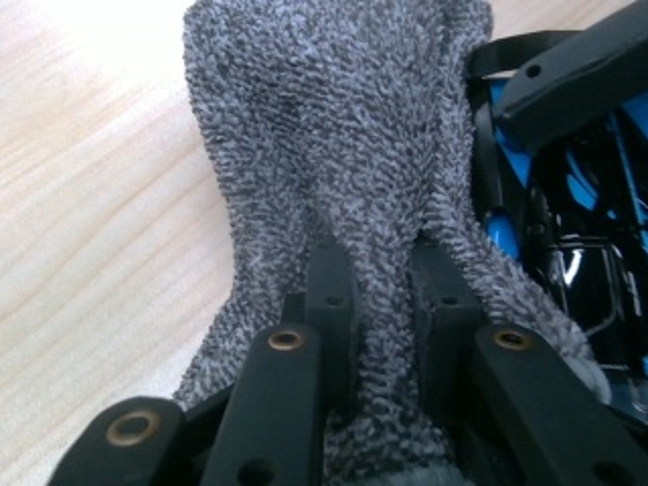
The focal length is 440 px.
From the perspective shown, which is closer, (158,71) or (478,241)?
(478,241)

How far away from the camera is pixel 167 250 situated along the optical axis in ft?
0.429

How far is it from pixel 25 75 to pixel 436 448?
180 mm

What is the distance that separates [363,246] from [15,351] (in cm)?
10.4

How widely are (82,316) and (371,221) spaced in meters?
0.091

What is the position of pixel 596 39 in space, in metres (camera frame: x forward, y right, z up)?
(0.095, 0.060, 0.045)

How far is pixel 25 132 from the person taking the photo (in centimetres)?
14.9

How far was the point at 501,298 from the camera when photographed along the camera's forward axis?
0.079 metres

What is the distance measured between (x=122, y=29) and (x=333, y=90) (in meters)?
0.124

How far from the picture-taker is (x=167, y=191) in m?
0.139

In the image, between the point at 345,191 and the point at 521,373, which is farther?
the point at 345,191

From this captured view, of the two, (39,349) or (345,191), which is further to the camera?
(39,349)

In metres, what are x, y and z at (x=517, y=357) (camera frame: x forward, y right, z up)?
(0.063, 0.028, -0.016)

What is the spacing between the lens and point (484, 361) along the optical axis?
0.205 feet

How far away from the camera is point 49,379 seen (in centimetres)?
11.7

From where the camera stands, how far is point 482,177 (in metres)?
0.107

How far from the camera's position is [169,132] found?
0.148 metres
